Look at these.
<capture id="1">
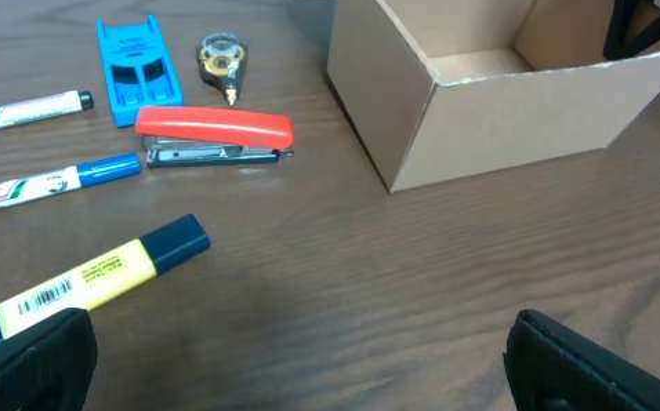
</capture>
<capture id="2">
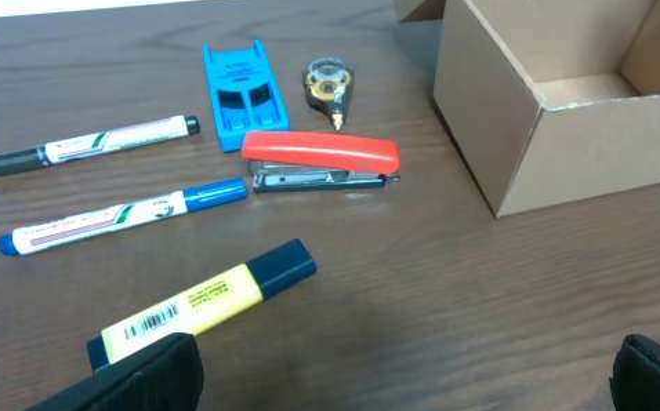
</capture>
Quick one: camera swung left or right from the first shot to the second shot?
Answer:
Left
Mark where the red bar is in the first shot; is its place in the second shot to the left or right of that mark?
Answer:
Right
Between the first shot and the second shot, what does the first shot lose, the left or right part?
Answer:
Left
